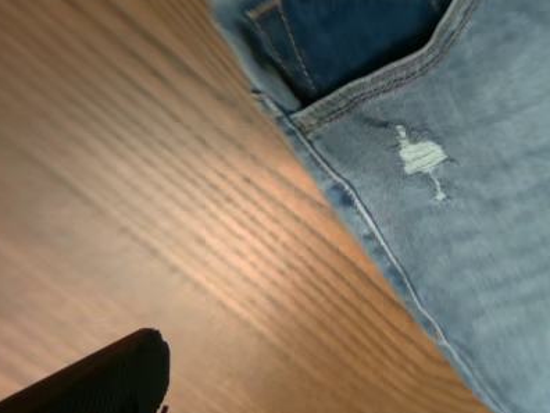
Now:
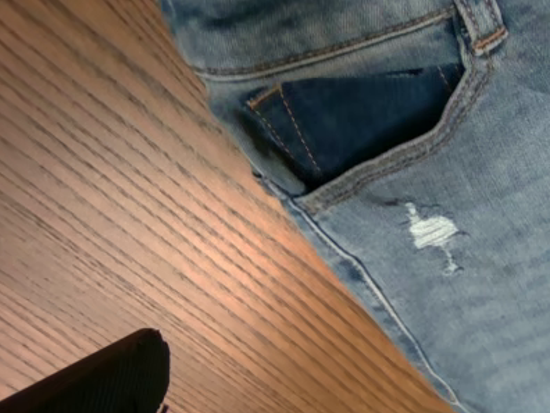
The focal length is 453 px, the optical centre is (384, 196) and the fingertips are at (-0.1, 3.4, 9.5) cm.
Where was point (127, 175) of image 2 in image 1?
[152, 147]
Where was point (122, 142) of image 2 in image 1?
[149, 115]
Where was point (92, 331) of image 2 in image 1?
[117, 293]
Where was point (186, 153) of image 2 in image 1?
[205, 125]
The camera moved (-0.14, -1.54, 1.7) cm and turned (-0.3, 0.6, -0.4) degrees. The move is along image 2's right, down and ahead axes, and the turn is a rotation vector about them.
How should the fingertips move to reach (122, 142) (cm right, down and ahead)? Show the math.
In image 1: (149, 115)
Lens distortion: small
With the camera's turn undone = (149, 115) rotated by (0.3, -0.6, 0.4) degrees = (143, 110)
Parallax in y = 110 - 142 = -32 px
Pixels from centre = 110 - 196 = -86 px
Depth = (focal length × move down - pixels from centre × move ahead) / parallax = (453 × (-1.54) - (-86) × 1.7) / (-32) = (-697.62 - (-146.2)) / (-32) = -551.42 / (-32) = 17.2 cm
Right of the camera = (x - centre x) × depth / focal length = (122 - 384) × 17.2 / 453 = -9.9 cm
Down from the camera = (y - centre y) × depth / focal length = (142 - 196) × 17.2 / 453 = -2.1 cm
From the fingertips = (right, down, depth) - fingertips = (-9.9, -2.1, 17.2) - (-0.1, 3.4, 9.5) = (-9.8, -5.5, 7.7) cm
Is that point where the fingertips would close? no
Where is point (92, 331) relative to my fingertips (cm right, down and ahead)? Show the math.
In image 1: (117, 293)
Lens distortion: small
With the camera's turn undone = (117, 293) rotated by (0.3, -0.6, 0.4) degrees = (110, 289)
Parallax in y = 289 - 331 = -42 px
Pixels from centre = 289 - 196 = 93 px
Depth = (focal length × move down - pixels from centre × move ahead) / parallax = (453 × (-1.54) - 93 × 1.7) / (-42) = (-697.62 - 158.1) / (-42) = -855.72 / (-42) = 20.4 cm
Right of the camera ≈ -13.3 cm
Down from the camera ≈ 6.2 cm
From the fingertips = (right, down, depth) - fingertips = (-13.3, 6.2, 20.4) - (-0.1, 3.4, 9.5) = (-13.2, 2.8, 10.9) cm
Is that point where the fingertips would close? no
